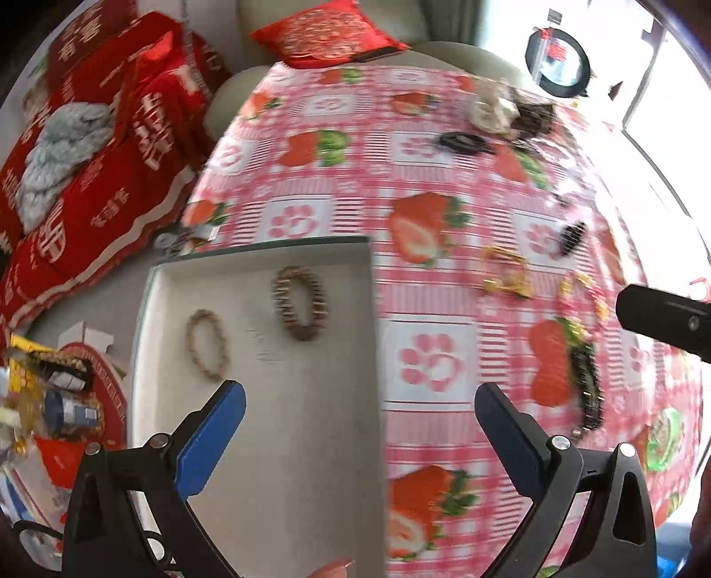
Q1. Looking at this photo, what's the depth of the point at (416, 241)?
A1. It's 23.4 centimeters away.

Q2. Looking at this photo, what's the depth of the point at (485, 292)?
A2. It's 21.3 centimeters away.

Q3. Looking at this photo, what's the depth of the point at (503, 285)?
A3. It's 21.4 centimeters away.

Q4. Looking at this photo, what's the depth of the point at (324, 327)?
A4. It's 20.5 centimeters away.

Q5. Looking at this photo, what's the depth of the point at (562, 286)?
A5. It's 20.7 centimeters away.

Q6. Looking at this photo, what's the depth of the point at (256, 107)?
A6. It's 33.4 centimeters away.

